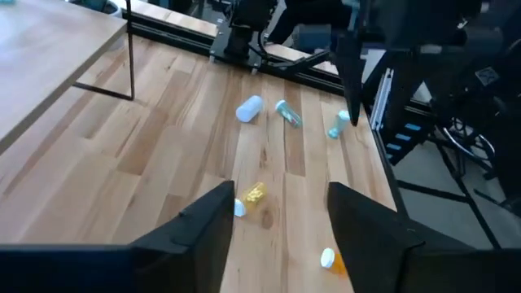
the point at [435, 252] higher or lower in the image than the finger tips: lower
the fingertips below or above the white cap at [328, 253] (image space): above
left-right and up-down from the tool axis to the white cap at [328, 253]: 83 millimetres to the right, 212 millimetres down
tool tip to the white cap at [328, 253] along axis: 204 millimetres
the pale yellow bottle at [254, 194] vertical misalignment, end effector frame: 153 millimetres down
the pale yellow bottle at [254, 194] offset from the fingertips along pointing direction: 267 millimetres
